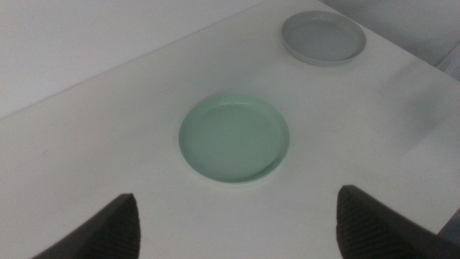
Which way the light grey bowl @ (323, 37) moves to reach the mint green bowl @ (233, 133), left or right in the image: left.
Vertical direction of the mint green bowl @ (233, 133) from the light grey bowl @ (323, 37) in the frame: down
